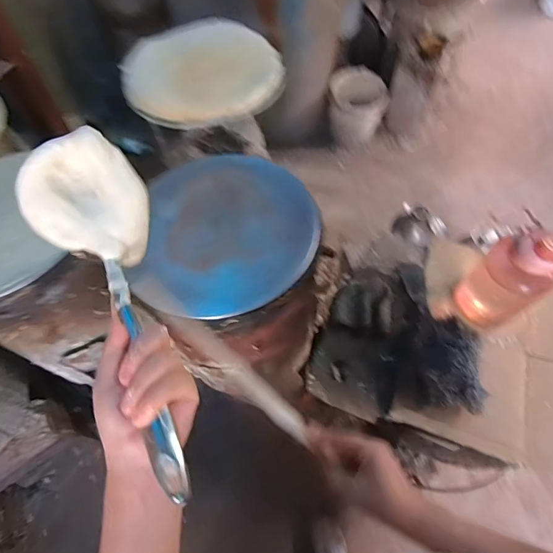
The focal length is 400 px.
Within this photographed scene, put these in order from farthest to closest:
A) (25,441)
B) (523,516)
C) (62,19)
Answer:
(62,19) → (523,516) → (25,441)

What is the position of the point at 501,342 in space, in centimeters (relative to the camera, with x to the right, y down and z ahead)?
(40.2, 11.8, 72.5)

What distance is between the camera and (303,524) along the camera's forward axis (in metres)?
1.281

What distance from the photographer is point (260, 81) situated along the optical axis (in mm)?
961

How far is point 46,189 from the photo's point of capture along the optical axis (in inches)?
14.96

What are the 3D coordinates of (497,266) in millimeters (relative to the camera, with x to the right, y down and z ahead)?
(346, -17, 632)

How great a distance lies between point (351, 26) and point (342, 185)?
2.591 ft

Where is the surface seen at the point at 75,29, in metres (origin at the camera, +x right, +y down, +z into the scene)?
(-1.005, -1.235, 1.944)

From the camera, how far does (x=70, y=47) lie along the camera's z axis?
197.4cm

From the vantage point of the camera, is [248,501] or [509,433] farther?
[248,501]

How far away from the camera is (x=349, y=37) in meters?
1.991

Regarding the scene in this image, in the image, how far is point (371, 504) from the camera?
1.447ft

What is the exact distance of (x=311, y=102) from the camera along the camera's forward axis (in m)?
1.848

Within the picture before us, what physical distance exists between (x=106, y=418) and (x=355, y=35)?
2233 mm

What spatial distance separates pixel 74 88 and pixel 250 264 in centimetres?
195.1

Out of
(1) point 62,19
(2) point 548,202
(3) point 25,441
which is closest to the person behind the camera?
(3) point 25,441

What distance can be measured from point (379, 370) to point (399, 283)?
17.9 centimetres

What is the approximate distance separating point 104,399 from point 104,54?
2.329 meters

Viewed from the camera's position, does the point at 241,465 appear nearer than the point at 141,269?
No

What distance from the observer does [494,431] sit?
64.1cm

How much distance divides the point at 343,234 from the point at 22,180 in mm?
1516

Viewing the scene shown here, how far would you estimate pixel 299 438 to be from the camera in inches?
18.93
